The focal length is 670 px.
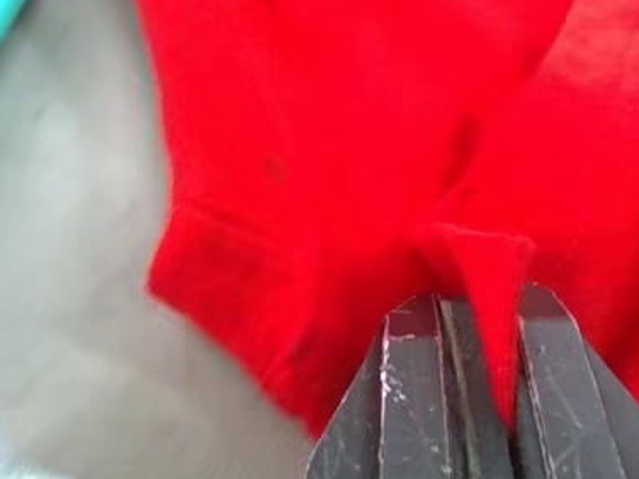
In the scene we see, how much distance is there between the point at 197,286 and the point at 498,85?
0.062 m

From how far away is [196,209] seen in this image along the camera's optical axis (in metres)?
0.101

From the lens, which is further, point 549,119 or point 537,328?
point 549,119

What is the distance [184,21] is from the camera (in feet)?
0.373

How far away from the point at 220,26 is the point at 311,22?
16 millimetres

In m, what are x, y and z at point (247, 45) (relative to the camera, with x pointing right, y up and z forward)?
(-0.011, 0.032, 0.114)

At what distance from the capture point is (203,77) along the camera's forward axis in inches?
4.32

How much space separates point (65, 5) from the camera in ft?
0.456

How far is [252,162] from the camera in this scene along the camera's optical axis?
0.102 m

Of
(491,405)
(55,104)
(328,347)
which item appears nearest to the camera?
(491,405)

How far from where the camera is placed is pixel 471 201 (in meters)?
0.099

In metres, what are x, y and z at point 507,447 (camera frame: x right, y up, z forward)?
(0.017, -0.019, 0.060)

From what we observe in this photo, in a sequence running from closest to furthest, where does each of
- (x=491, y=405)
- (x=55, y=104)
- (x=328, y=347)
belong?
1. (x=491, y=405)
2. (x=328, y=347)
3. (x=55, y=104)

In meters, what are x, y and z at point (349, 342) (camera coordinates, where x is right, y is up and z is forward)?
(0.004, -0.014, 0.091)

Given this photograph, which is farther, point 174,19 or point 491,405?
point 174,19

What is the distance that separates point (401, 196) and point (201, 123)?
0.033m

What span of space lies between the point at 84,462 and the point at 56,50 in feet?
0.260

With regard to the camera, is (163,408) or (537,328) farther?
(163,408)

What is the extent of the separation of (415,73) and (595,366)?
6.6 centimetres

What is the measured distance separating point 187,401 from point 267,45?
0.059 metres

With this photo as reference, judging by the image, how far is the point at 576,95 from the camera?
106mm

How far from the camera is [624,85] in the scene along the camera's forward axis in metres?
0.105

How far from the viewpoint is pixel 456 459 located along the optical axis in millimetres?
59
